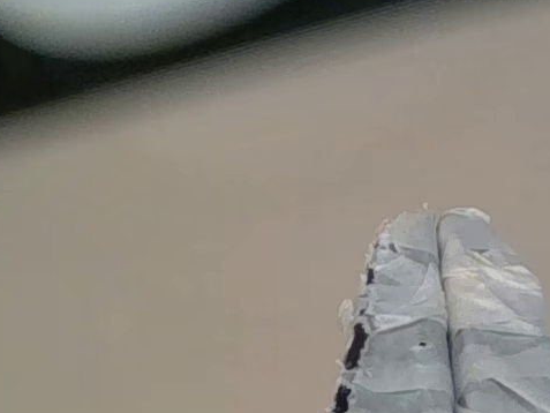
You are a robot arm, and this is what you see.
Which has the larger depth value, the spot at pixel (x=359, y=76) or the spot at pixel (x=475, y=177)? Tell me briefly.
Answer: That's the spot at pixel (x=359, y=76).
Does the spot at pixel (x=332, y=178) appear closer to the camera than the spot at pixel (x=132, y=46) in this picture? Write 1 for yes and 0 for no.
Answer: 1
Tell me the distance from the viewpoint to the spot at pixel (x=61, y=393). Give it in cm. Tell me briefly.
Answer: Looks like 27.8 cm.
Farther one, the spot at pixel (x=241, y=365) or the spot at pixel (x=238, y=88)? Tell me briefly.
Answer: I think the spot at pixel (x=238, y=88).
